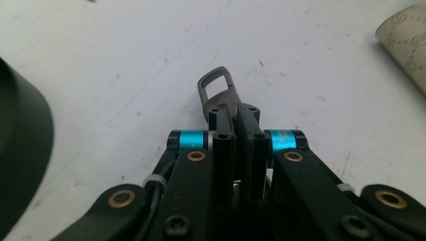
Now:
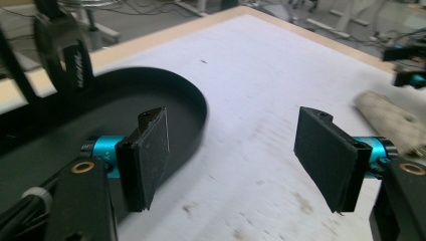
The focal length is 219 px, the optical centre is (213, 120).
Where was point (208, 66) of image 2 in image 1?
[99, 9]
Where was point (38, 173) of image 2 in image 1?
out of view
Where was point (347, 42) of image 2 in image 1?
out of view
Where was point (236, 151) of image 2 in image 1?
hidden
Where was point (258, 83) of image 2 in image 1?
[191, 27]
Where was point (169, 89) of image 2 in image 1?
out of view
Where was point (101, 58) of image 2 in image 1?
out of view
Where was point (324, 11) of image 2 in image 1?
out of view
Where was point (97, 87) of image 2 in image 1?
out of view
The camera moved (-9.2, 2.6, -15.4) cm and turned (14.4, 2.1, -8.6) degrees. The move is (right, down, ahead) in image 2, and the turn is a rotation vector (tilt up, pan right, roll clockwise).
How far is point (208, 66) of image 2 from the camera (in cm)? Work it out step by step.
Match in image 1: (99, 9)
Lens distortion: small
Corrected for the turn = (99, 9) rotated by (-14.4, -2.1, 8.6) degrees = (113, 56)
Parallax in x = 113 - 208 = -95 px
Pixels from centre = 113 - 213 = -100 px
Depth = (focal length * move right - pixels from centre * move ahead) / parallax = (219 * (-9.2) - (-100) * (-15.4)) / (-95) = (-2014.8 - 1540) / (-95) = -3554.8 / (-95) = 37.4 cm
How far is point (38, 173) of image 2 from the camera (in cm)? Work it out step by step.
Match in image 1: out of view, so can't triangulate
Estimated depth ≈ 20.2 cm
